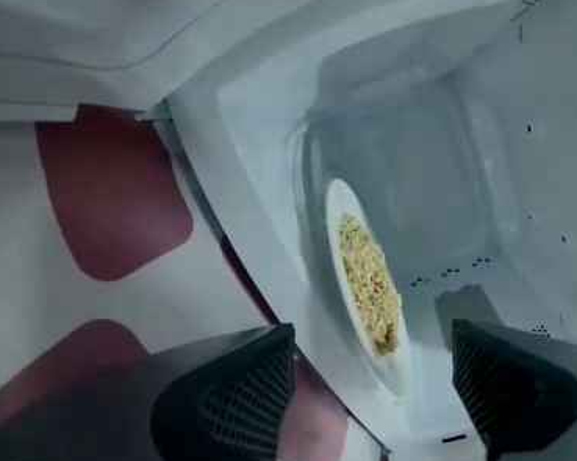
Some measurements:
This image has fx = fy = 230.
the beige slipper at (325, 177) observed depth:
not found
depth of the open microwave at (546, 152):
4 in
